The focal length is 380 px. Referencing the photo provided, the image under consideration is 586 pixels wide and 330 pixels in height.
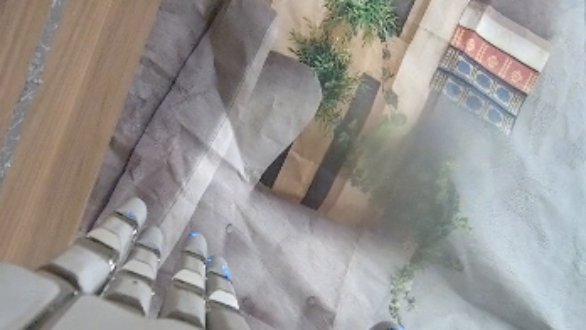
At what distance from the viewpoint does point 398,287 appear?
0.62 metres

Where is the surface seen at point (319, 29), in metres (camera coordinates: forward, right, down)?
(0.586, 0.029, -0.172)

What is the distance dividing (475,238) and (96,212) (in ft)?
1.82

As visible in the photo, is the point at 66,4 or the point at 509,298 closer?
the point at 66,4

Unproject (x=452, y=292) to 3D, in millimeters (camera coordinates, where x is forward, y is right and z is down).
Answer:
(638, 244, 190)

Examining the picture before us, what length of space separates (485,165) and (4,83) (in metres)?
0.63

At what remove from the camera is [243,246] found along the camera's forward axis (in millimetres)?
541

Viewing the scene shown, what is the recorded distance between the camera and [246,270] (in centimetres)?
53.5

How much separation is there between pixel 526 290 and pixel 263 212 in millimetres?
411

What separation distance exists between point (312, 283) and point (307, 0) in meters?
0.38

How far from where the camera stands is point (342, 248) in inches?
23.76

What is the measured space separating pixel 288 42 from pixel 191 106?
16.0 centimetres

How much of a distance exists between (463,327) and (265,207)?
363 mm

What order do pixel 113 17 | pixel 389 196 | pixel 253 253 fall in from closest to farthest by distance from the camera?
pixel 113 17, pixel 253 253, pixel 389 196

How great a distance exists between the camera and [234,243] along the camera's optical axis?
1.760ft

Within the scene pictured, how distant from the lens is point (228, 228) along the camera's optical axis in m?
0.54

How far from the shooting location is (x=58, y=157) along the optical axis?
0.34 metres

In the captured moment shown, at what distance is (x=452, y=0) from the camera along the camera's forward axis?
0.65 m

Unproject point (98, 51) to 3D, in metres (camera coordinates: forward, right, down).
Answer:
(0.372, -0.198, -0.107)

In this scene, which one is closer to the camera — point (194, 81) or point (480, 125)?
point (194, 81)

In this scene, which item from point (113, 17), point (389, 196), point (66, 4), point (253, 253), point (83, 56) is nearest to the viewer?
point (66, 4)

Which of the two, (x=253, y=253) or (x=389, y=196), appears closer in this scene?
(x=253, y=253)

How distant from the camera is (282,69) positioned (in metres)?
0.57
